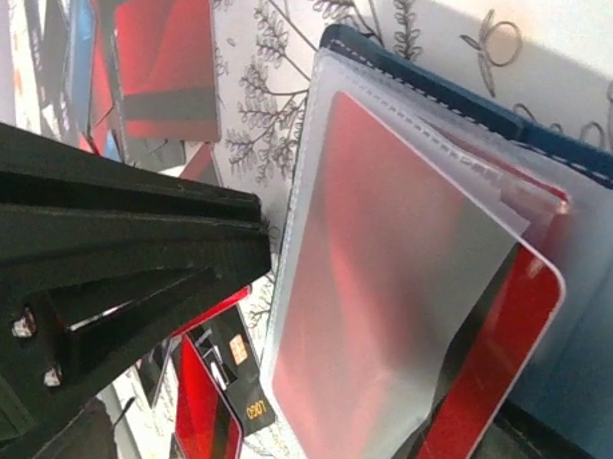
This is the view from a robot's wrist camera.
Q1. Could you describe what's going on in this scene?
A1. A black gripper reaches in from the left over a white surface printed with dark plant-like drawings. Beside it lies a dark blue holder with translucent plastic sleeves, one of which has a red card in it. More red and dark card-like items are scattered on the left side.

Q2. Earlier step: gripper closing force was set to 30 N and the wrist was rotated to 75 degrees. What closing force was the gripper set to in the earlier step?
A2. The gripper's closing force was set to 30 N.

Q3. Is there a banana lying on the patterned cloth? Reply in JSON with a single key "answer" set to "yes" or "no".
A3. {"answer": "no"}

Q4. Tell me how far into the scene the surface at (538, 384) sits, measured from the camera. (Unit: cm) Answer in JSON.
A4. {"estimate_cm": 8.7}

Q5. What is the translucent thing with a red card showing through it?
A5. It is a clear plastic card sleeve, attached to a dark blue holder.

